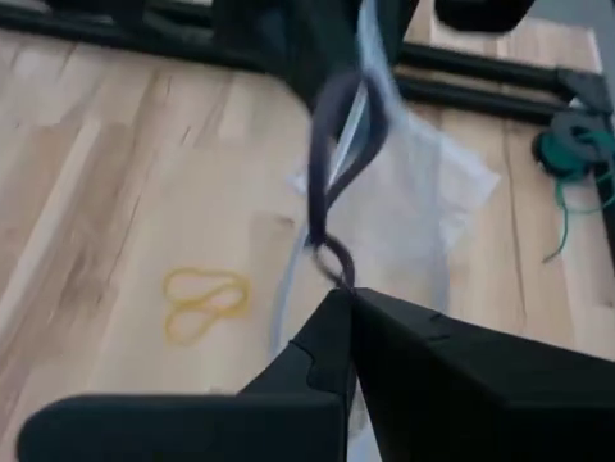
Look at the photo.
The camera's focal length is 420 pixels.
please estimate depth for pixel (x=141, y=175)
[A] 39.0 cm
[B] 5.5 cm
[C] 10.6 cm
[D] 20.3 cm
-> A
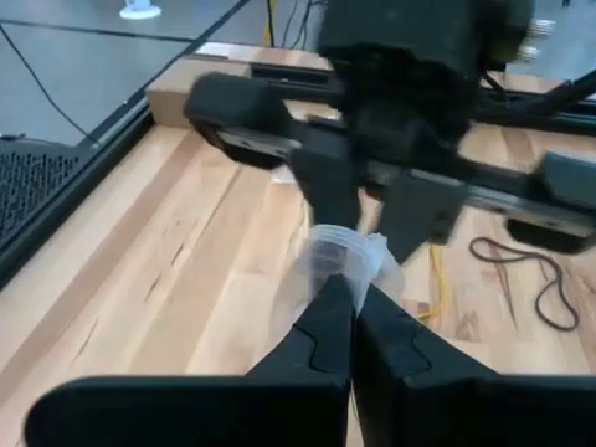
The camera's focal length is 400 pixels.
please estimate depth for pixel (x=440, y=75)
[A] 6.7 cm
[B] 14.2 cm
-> B
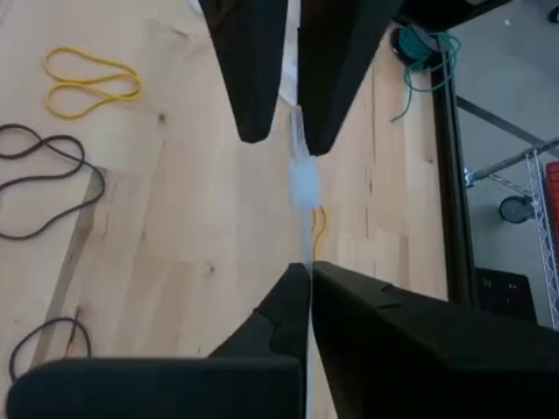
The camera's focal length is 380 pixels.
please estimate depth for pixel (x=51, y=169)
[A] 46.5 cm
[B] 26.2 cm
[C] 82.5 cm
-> B
